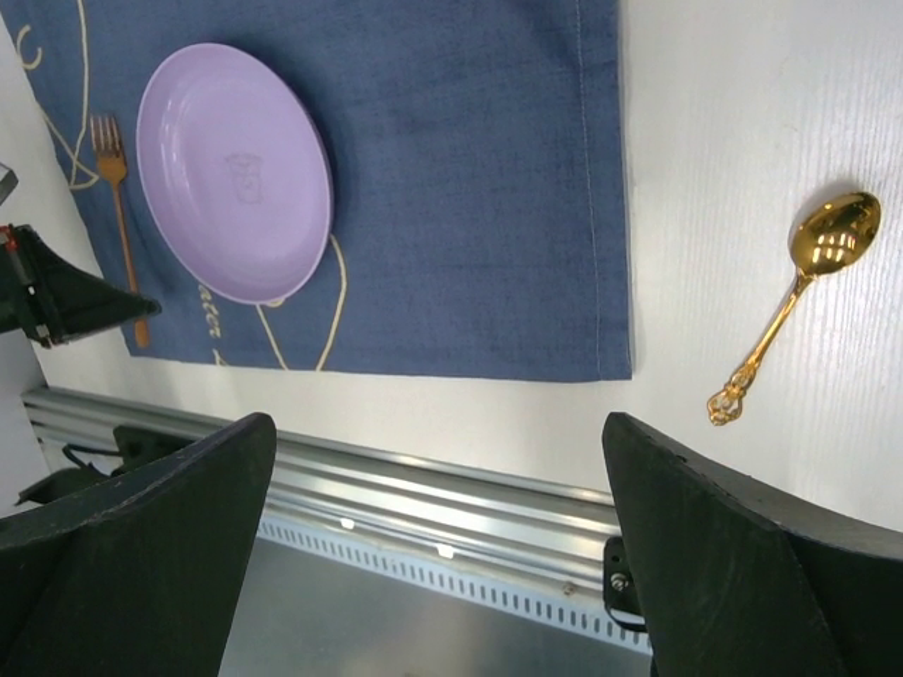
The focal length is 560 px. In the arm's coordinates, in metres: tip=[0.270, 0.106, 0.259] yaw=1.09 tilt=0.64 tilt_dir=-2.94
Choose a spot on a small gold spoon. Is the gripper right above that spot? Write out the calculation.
Small gold spoon: at (835, 236)
Where the gripper would land: (602, 245)
Error right in the image ~ 0.121 m
Error up in the image ~ 0.020 m
Image right, in the arm's axes = (cos(yaw), sin(yaw)) = (cos(1.09), sin(1.09)) = (0.462, 0.887)
Image up, in the arm's axes = (-sin(yaw), cos(yaw)) = (-0.887, 0.462)
Move = error right * image right + error up * image up = 0.121 * (0.462, 0.887) + 0.020 * (-0.887, 0.462) = (0.038, 0.117) m
Goal = tip + move = (0.270, 0.106) + (0.038, 0.117) = (0.308, 0.223) m
Length of the move = sqrt(0.038**2 + 0.117**2) = 0.123 m
Lined up (within 0.02 m)? 0.123 >= 0.02, so no
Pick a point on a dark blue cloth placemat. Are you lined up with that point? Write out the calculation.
Dark blue cloth placemat: at (466, 113)
Where the gripper would land: (602, 245)
Error right in the image ~ -0.097 m
Error up in the image ~ 0.077 m
Image right, in the arm's axes = (cos(yaw), sin(yaw)) = (cos(1.09), sin(1.09)) = (0.462, 0.887)
Image up, in the arm's axes = (-sin(yaw), cos(yaw)) = (-0.887, 0.462)
Move = error right * image right + error up * image up = -0.097 * (0.462, 0.887) + 0.077 * (-0.887, 0.462) = (-0.113, -0.050) m
Goal = tip + move = (0.270, 0.106) + (-0.113, -0.050) = (0.157, 0.056) m
Length of the move = sqrt((-0.113)**2 + (-0.050)**2) = 0.124 m
Lined up (within 0.02 m)? 0.124 >= 0.02, so no
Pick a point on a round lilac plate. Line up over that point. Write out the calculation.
Round lilac plate: at (233, 168)
Where the gripper would land: (602, 245)
Error right in the image ~ -0.306 m
Error up in the image ~ 0.033 m
Image right, in the arm's axes = (cos(yaw), sin(yaw)) = (cos(1.09), sin(1.09)) = (0.462, 0.887)
Image up, in the arm's axes = (-sin(yaw), cos(yaw)) = (-0.887, 0.462)
Move = error right * image right + error up * image up = -0.306 * (0.462, 0.887) + 0.033 * (-0.887, 0.462) = (-0.171, -0.256) m
Goal = tip + move = (0.270, 0.106) + (-0.171, -0.256) = (0.099, -0.150) m
Length of the move = sqrt((-0.171)**2 + (-0.256)**2) = 0.308 m
Lined up before moving (within 0.02 m)? 0.308 >= 0.02, so no
